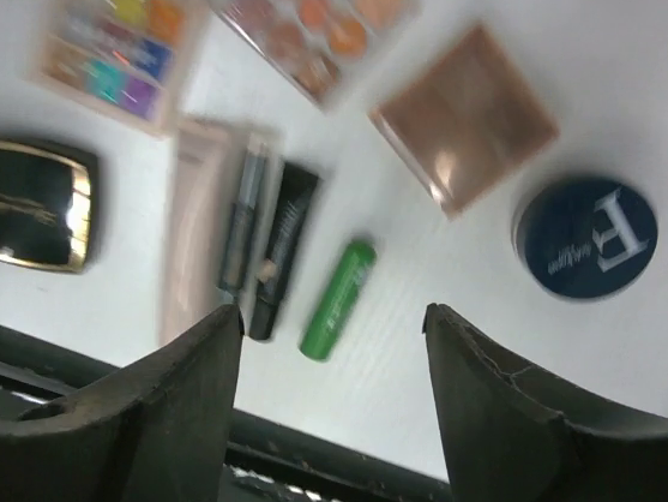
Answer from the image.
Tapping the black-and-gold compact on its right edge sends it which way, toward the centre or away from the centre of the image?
Away from the centre

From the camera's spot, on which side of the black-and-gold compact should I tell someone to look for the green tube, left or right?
Right

